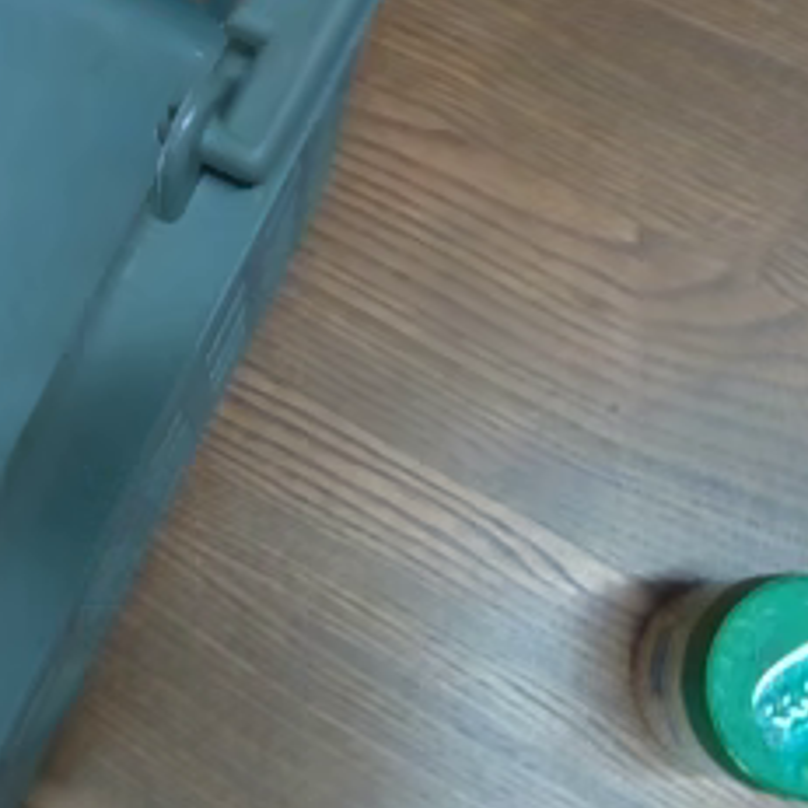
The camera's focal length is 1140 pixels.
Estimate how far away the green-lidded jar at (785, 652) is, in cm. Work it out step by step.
Actual size ≈ 6.2 cm
Opposite edges: (785, 575), (785, 795)
Size in pixels = 795 - 575 = 220 px
Distance from the camera = focal length * actual size / size in pixels = 1140 * 6.2 / 220 = 32.1 cm
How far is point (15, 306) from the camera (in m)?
0.427
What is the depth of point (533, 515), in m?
0.420
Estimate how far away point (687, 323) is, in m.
0.432
